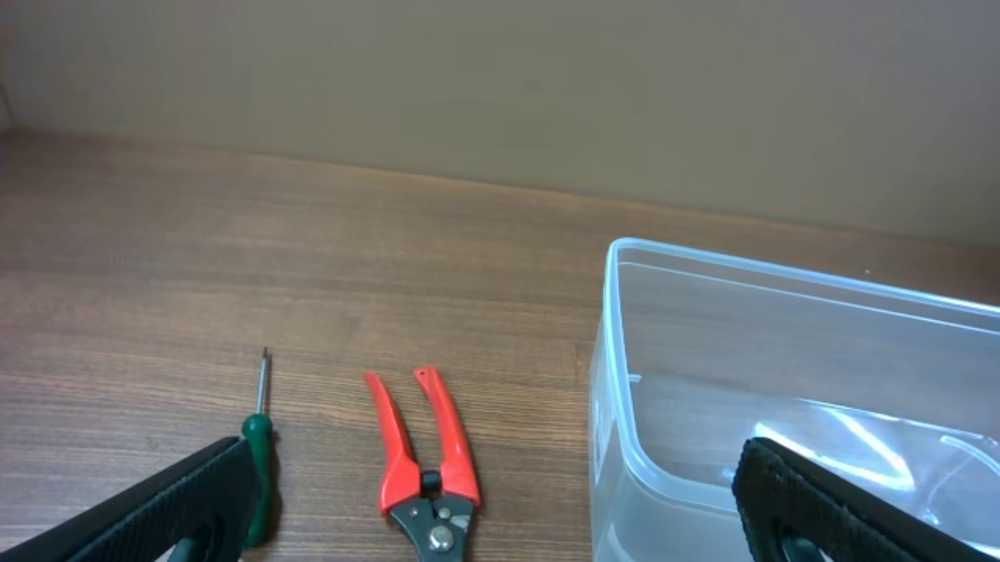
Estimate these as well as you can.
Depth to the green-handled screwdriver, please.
Approximately 10.8 inches.

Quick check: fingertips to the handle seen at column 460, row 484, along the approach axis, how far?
Something like 4.6 inches.

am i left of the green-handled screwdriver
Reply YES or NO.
NO

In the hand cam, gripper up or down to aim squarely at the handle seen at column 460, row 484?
Down, in the camera frame.

